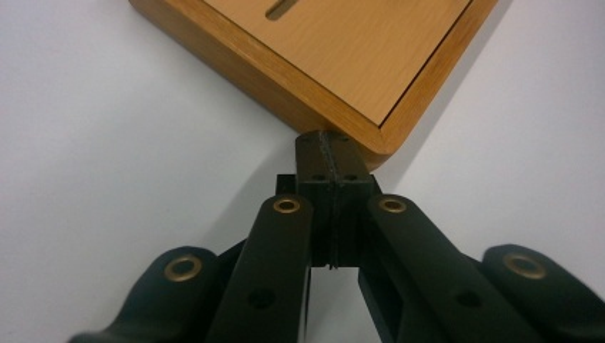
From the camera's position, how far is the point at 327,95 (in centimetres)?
10.4

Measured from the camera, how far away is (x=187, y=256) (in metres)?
0.062

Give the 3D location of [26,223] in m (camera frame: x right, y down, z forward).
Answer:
(-0.085, 0.016, 0.094)

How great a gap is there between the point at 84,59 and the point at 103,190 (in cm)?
5.4

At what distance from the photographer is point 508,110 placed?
0.468ft

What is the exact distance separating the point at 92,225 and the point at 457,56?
14.6 centimetres

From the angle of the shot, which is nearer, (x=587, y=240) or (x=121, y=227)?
(x=121, y=227)

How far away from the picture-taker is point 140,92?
0.380 feet

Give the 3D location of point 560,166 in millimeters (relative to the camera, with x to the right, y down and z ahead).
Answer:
(114, -2, 136)

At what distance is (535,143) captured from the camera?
0.454 ft

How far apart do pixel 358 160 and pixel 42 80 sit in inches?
4.58

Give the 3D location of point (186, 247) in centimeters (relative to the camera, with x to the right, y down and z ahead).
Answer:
(-2.4, 1.6, 6.4)

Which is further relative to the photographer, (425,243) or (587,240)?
(587,240)

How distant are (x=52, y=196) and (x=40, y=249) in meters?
0.017

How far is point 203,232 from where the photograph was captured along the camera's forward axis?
102 mm

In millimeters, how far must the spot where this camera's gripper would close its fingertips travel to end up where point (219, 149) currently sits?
36

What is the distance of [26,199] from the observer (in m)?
0.097

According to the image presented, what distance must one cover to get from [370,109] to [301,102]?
0.024 metres

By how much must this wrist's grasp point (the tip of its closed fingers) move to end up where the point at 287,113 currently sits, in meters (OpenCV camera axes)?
(-0.010, -0.017, 0.008)

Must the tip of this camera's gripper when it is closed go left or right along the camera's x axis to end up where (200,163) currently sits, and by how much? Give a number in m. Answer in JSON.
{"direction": "left", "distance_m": 0.041}

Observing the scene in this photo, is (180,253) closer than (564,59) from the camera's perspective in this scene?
Yes

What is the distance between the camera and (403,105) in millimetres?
111

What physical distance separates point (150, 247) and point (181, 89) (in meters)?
0.060

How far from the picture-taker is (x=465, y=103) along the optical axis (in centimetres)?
14.0

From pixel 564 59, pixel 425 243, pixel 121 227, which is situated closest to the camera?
pixel 425 243

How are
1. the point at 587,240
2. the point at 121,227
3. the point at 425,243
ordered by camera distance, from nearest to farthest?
the point at 425,243 → the point at 121,227 → the point at 587,240

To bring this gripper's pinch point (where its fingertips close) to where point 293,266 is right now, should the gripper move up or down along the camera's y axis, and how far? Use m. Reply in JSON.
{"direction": "down", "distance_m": 0.022}
